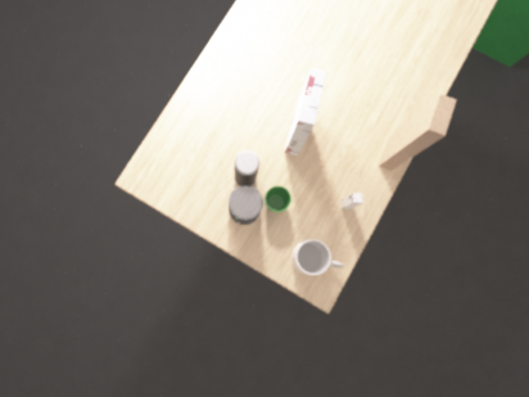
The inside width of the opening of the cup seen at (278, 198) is 5.5 cm.
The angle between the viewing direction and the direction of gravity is 11°.
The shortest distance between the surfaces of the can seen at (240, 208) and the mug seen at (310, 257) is 11.0 cm.
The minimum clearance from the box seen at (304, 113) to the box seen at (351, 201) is 14.9 cm.
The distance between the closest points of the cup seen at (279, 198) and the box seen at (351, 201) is 12.6 cm.
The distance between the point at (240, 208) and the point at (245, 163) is 9.5 cm.
